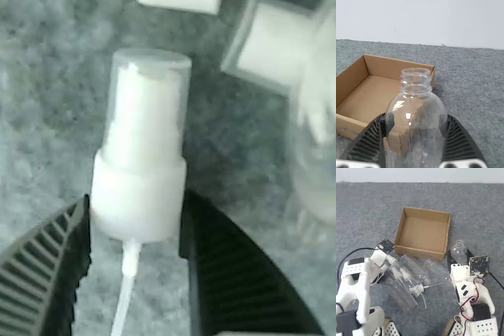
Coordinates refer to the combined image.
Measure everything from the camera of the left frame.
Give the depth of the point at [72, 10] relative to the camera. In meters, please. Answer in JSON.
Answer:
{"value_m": 0.116}
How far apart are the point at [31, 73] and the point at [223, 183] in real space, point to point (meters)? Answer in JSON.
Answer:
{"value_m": 0.063}
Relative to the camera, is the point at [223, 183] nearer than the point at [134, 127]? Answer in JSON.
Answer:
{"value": false}
